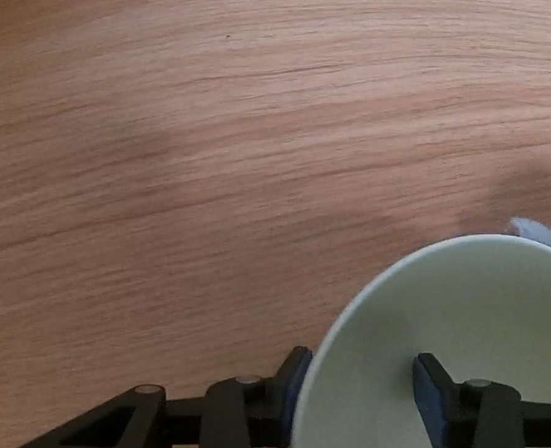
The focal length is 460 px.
Give the 3D distance separating the spot at x=455, y=225 and the spot at x=225, y=438. Report lengths in inches. Just the number. Answer: 5.3
Could you estimate how far the spot at x=34, y=398 is from the camera in inches? Just the number. Answer: 5.6
From the camera, how far is the spot at x=119, y=55 in inches? Just the number. Answer: 7.4
Can you tell how far the spot at x=229, y=126 is from the camera in inches? Just the number. Answer: 7.0
Distance of the spot at x=345, y=29 from the lens in inches? Just the number. Answer: 7.9
